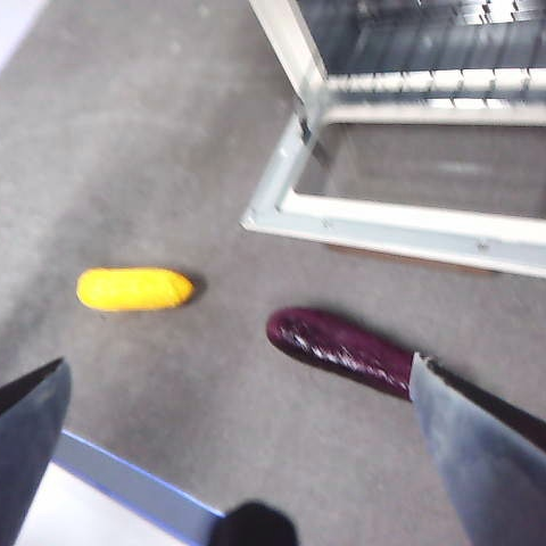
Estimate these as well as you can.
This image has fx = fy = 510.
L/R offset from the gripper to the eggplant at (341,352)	right: 73 millimeters
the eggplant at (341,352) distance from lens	390 millimeters
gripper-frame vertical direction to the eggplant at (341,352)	down
